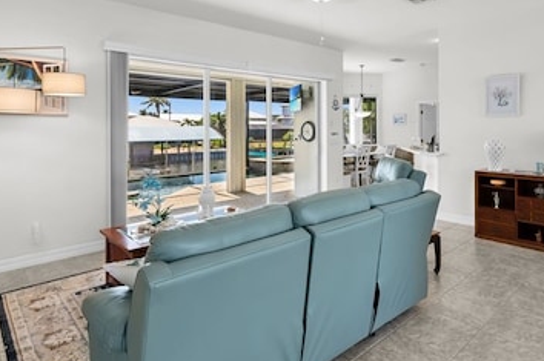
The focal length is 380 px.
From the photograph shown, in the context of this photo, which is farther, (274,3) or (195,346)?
(274,3)

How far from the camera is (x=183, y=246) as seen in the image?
5.14ft

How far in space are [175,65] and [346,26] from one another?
2.41 meters

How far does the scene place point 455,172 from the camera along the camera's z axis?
4.87m

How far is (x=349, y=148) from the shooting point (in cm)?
861

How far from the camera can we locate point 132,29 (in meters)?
4.55

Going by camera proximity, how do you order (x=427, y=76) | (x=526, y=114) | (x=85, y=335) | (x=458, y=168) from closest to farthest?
(x=85, y=335) → (x=526, y=114) → (x=458, y=168) → (x=427, y=76)

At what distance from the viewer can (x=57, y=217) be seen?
14.3ft

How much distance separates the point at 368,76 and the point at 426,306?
795 centimetres

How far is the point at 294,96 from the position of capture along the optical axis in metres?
6.70

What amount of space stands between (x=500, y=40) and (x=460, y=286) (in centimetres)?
317

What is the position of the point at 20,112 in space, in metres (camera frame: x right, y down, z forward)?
(-2.20, -0.64, 3.77)

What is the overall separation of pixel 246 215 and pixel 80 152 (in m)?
3.25

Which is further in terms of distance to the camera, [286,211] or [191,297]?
[286,211]

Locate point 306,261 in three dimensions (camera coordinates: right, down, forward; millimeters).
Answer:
(182, 381, 1861)

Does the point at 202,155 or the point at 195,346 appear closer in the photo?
the point at 195,346

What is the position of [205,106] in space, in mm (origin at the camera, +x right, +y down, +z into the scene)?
(-908, -1084, 5554)

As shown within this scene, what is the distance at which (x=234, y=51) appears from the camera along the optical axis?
5.43 m

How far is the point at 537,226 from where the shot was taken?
393 cm

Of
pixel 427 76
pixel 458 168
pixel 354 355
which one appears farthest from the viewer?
pixel 427 76

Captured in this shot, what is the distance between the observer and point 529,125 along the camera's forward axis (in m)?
4.08

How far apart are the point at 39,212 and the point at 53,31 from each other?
182 cm

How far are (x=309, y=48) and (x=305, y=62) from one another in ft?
0.92
